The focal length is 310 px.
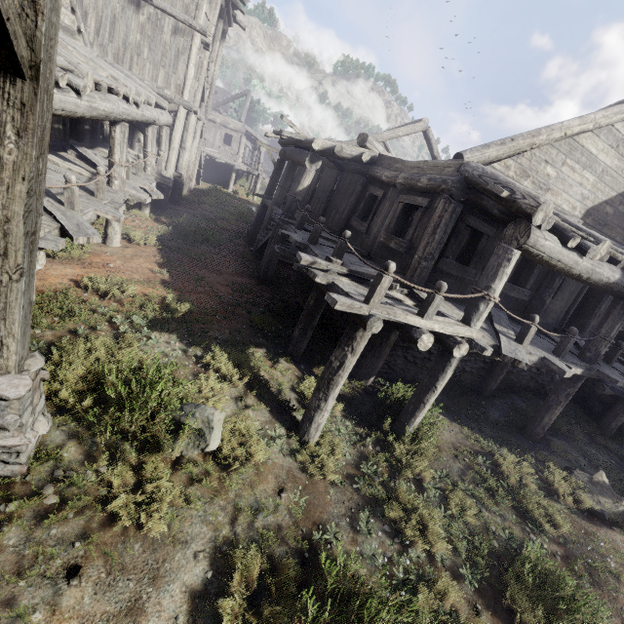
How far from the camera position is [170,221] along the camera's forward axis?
14.3 metres

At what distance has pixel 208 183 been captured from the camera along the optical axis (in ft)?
90.8

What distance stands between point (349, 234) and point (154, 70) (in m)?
13.0

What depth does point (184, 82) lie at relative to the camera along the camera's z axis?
13609 millimetres

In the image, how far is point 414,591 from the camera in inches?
171

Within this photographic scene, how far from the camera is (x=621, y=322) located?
303 inches

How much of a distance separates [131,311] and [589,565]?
32.4ft

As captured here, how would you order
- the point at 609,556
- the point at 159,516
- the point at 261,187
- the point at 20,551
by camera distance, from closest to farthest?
1. the point at 20,551
2. the point at 159,516
3. the point at 609,556
4. the point at 261,187

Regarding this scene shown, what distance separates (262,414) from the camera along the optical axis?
6082mm

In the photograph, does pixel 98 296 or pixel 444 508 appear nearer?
pixel 444 508

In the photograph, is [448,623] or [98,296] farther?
[98,296]

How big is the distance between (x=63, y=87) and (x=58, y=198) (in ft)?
7.35

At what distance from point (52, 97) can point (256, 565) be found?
17.1ft

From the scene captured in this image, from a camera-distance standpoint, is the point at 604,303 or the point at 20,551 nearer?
the point at 20,551

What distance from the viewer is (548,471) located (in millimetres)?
7539

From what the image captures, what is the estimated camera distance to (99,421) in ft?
14.3

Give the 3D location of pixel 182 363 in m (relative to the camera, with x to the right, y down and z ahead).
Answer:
(-2.48, 0.98, 5.99)

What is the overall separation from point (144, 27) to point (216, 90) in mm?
76541

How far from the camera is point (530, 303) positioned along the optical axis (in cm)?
962

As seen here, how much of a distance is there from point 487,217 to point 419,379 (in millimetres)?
4937

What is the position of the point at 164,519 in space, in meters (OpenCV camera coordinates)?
(-1.84, 2.59, 3.90)

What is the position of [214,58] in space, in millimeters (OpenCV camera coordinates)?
(-5281, -13773, 16984)

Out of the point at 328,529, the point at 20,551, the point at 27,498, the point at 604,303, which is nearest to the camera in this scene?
the point at 20,551
